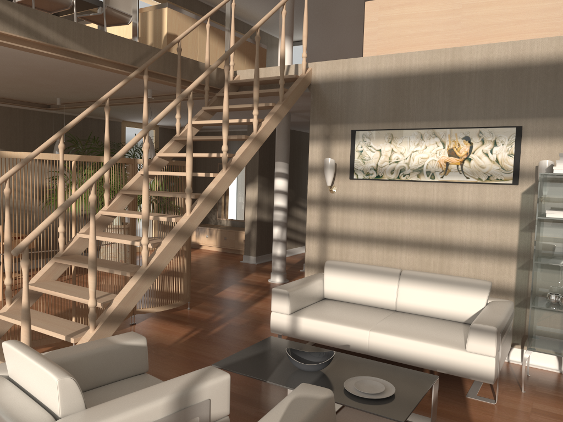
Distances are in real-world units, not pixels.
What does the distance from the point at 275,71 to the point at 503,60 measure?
228 cm

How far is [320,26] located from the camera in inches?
354

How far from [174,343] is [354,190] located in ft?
7.36

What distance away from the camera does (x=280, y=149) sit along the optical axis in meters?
6.79

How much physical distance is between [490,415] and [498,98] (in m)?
2.53

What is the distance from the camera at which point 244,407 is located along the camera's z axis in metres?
3.19

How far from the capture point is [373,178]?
4746 millimetres

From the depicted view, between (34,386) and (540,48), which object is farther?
(540,48)

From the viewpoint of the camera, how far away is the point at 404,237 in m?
4.62

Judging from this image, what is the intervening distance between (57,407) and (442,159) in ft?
11.9

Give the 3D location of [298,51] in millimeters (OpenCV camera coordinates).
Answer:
(448, -4253, 13027)

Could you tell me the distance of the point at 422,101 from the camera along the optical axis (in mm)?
4476

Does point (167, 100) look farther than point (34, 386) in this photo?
Yes

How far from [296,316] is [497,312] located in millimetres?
1531

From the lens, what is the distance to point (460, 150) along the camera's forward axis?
170 inches

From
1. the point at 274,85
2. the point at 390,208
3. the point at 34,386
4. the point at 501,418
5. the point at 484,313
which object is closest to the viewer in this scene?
the point at 34,386

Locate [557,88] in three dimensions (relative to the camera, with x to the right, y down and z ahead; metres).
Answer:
(2.21, -0.98, 3.90)

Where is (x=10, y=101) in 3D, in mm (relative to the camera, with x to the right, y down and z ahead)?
(-3822, -1548, 6882)

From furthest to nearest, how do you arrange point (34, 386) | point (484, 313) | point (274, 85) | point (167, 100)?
1. point (167, 100)
2. point (274, 85)
3. point (484, 313)
4. point (34, 386)

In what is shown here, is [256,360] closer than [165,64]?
Yes

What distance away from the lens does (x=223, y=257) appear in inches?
347

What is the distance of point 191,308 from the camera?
5.48 meters

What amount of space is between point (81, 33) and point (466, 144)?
3.37m
